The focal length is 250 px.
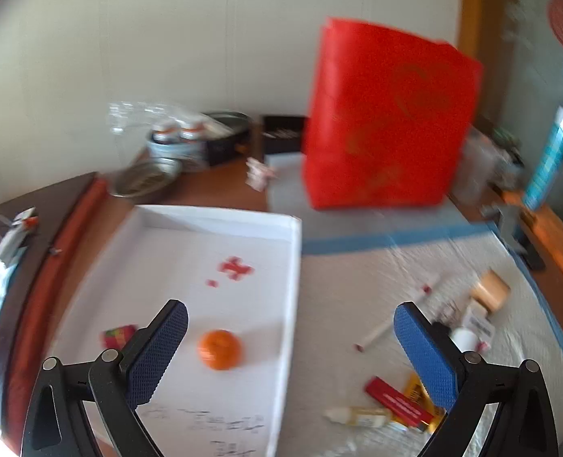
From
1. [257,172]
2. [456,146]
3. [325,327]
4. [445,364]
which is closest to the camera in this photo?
[445,364]

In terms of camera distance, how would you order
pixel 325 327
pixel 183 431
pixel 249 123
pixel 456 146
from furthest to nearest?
1. pixel 249 123
2. pixel 456 146
3. pixel 325 327
4. pixel 183 431

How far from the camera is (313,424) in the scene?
175mm

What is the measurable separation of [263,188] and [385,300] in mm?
290

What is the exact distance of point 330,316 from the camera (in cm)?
26.5

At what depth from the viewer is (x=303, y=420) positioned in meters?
0.178

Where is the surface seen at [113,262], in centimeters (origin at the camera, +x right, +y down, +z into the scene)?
(-23.3, 4.4, 28.7)

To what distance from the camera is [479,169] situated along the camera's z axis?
1.266 feet

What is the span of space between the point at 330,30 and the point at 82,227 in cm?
73.2

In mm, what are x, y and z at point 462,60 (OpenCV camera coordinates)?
(256, -248, 224)

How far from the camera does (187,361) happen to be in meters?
0.216

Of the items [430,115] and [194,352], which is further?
[430,115]

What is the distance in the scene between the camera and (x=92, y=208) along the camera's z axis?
1.970 ft

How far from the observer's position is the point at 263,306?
0.891ft

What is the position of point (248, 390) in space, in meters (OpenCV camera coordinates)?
(-0.033, 0.152, 0.198)

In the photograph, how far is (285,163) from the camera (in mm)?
512

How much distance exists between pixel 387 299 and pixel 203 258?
0.244 metres

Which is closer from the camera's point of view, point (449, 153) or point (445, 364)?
point (445, 364)

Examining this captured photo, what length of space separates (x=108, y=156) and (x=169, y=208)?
590mm

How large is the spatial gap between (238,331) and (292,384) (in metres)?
0.080

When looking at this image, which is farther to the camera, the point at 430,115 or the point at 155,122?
the point at 155,122

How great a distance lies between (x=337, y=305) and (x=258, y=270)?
0.347ft

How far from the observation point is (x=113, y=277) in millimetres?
284
